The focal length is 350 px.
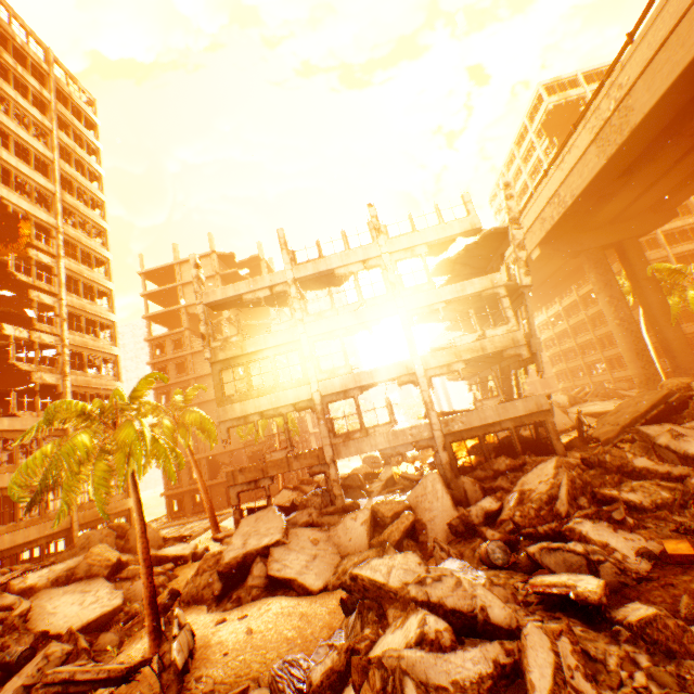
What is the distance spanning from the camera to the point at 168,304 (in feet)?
160

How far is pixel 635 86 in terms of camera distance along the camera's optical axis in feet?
55.2

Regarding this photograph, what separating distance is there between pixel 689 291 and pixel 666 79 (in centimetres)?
1695

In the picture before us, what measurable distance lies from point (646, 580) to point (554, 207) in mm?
26077

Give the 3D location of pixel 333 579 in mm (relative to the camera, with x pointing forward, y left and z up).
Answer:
(10977, 429, -7358)

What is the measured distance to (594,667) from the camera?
15.1 ft

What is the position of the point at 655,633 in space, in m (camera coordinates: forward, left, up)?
(4.70, -4.18, -3.88)

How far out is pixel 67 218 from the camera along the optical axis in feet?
97.1

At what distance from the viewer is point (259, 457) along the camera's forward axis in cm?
4269

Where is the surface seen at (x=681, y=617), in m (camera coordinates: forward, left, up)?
(5.30, -5.11, -4.13)

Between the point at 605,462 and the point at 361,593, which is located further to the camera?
the point at 605,462

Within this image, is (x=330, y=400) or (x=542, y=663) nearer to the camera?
(x=542, y=663)

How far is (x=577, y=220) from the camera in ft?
94.6

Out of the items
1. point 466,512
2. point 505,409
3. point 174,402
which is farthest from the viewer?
point 174,402

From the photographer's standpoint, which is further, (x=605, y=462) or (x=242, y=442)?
(x=242, y=442)

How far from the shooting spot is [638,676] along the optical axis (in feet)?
14.5

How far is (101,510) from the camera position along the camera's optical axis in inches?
432

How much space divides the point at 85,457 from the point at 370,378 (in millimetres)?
10949

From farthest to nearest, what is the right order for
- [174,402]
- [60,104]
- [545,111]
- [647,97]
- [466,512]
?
[545,111] > [60,104] > [174,402] > [647,97] > [466,512]

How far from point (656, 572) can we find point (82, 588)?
19.5 meters

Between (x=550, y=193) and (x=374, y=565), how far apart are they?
2770 cm

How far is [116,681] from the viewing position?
27.0 feet

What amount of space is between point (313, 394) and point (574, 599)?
40.4 feet
